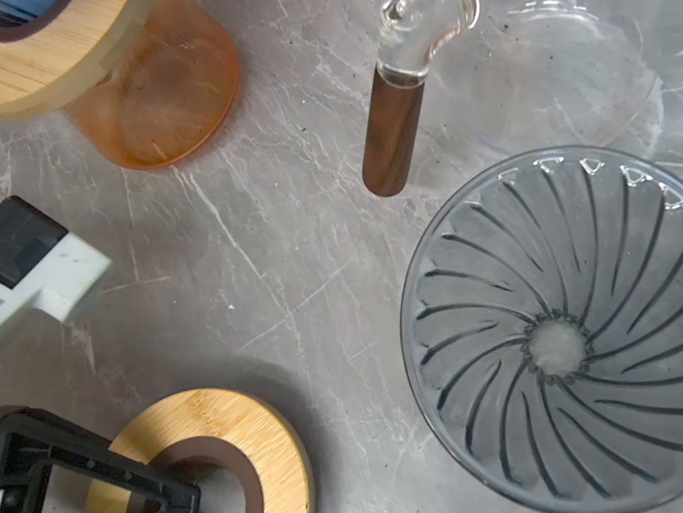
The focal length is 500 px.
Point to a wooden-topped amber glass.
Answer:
[158, 97]

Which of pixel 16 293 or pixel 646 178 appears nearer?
pixel 646 178

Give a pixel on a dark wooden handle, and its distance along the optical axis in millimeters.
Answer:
(388,128), 207 millimeters

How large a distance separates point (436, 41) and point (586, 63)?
5.08 inches

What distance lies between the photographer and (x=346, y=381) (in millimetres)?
255

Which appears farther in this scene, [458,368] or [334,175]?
[334,175]

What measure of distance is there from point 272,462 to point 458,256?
0.409 ft

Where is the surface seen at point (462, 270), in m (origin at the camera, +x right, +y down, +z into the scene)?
(0.045, 0.005, 0.178)

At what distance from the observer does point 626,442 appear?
14.5 centimetres

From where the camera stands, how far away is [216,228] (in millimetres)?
311

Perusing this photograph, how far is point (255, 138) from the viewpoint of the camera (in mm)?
321

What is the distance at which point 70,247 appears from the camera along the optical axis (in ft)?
0.757

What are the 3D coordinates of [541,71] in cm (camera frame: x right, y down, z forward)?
(11.3, -9.7, 26.4)

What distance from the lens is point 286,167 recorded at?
306 mm

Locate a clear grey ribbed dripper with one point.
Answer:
(580, 335)

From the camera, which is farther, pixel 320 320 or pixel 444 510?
pixel 320 320

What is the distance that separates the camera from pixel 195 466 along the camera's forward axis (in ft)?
0.850

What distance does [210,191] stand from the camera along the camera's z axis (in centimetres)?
32.1

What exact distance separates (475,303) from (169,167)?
22.8 cm

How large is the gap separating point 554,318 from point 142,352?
22.5 centimetres
